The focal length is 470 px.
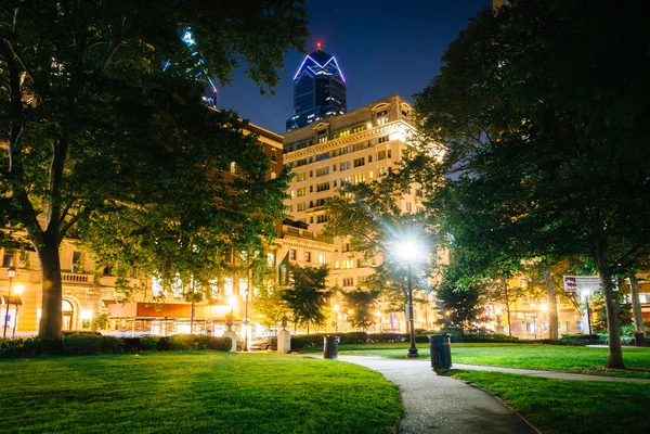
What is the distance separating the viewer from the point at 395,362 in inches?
771

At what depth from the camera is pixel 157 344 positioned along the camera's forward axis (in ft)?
81.0

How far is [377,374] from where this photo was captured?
13891 mm

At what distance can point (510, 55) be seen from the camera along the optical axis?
53.1 ft

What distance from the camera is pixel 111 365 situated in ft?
48.4

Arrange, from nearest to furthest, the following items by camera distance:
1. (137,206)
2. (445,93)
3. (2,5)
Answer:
(2,5) < (137,206) < (445,93)

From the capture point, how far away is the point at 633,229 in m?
13.6

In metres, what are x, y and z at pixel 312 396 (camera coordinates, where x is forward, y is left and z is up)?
(9.15, 0.24, -3.46)

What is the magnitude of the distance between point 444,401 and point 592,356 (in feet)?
49.4

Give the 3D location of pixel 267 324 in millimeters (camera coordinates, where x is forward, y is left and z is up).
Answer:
(45500, 5557, -10334)

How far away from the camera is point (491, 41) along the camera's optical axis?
21.2m

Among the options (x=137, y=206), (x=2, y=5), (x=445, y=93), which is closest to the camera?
(x=2, y=5)

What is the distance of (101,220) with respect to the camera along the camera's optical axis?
21.6m

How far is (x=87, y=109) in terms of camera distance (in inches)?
609

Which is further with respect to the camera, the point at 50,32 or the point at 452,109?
the point at 452,109

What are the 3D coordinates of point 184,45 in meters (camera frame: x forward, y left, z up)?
(20.12, 5.95, 7.28)

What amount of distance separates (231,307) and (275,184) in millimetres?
21068

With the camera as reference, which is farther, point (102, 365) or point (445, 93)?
point (445, 93)

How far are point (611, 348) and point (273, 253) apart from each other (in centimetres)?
5358

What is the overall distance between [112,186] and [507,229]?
13.8 meters

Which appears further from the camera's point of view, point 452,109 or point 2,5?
point 452,109

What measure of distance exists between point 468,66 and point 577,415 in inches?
1052

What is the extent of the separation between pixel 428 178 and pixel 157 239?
2256 cm
